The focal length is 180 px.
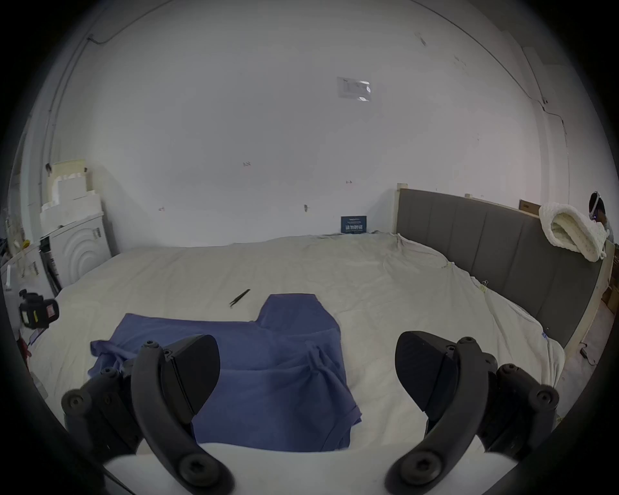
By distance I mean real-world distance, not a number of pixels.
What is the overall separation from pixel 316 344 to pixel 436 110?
1675 mm

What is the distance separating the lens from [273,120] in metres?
0.885

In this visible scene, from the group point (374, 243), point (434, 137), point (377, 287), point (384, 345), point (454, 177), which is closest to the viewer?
point (384, 345)

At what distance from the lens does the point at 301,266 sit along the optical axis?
723 millimetres

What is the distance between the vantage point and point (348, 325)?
412 mm

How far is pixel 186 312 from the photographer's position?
1.442ft

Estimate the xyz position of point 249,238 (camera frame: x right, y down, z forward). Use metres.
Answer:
(-0.378, -0.058, 1.104)

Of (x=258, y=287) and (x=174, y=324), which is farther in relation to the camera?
(x=258, y=287)

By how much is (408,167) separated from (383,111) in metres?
0.416

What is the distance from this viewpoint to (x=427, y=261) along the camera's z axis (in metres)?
0.664

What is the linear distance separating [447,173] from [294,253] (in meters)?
1.327

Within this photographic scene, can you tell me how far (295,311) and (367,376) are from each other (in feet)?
0.763

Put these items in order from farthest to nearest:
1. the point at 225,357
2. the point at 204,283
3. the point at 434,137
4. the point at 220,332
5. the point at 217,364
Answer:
the point at 434,137, the point at 204,283, the point at 220,332, the point at 225,357, the point at 217,364

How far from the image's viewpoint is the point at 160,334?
1.094 feet

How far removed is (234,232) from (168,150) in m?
0.730

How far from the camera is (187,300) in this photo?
49.3 centimetres

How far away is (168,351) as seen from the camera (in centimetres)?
5.4

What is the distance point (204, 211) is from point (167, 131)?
63.3 cm

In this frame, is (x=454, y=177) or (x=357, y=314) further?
(x=454, y=177)

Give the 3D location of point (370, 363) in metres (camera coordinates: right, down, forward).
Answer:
(0.122, 0.232, 0.307)

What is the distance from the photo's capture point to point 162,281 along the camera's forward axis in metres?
0.584

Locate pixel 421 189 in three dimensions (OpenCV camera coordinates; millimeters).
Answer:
(813, -428, 1126)

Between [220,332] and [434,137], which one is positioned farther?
[434,137]
